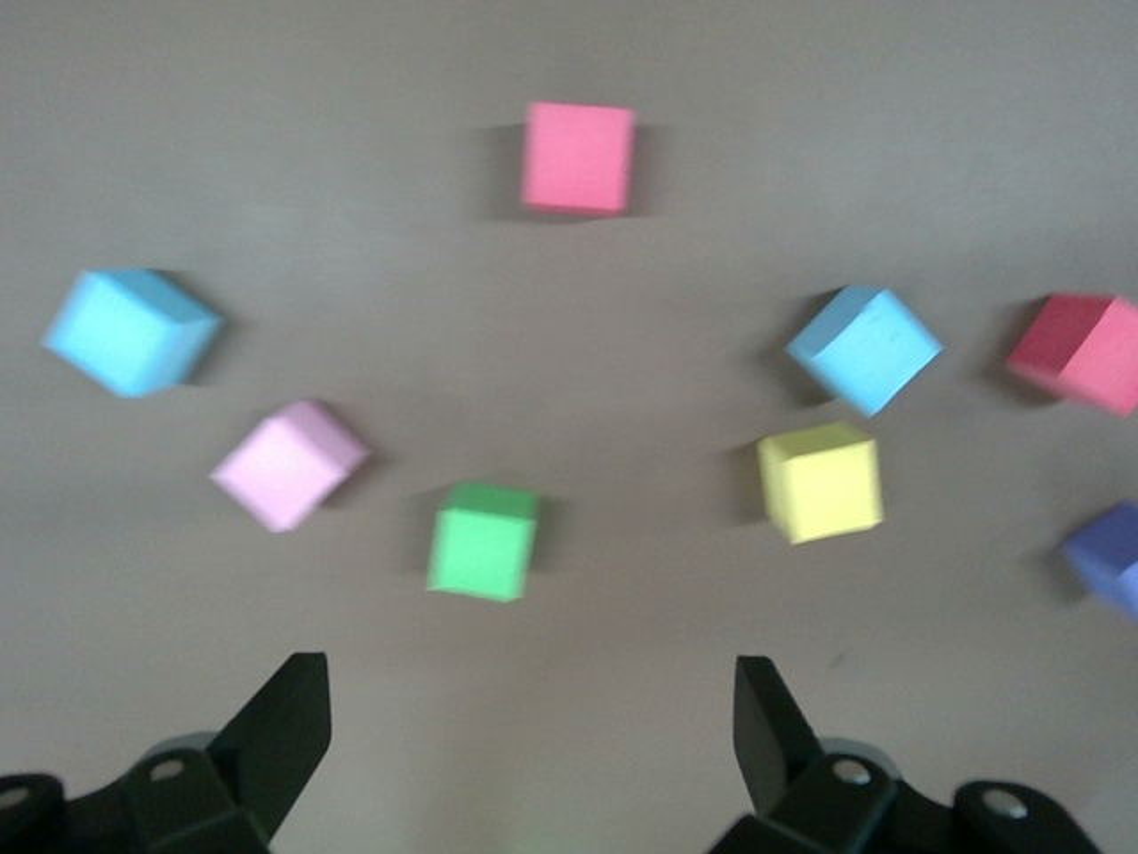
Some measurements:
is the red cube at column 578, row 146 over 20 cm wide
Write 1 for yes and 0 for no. 0
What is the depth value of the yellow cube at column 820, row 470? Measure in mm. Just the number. 474
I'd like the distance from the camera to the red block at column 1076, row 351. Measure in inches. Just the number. 17.7
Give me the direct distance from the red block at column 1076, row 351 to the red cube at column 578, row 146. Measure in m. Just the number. 0.352
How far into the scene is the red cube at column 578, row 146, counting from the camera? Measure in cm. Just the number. 41.8
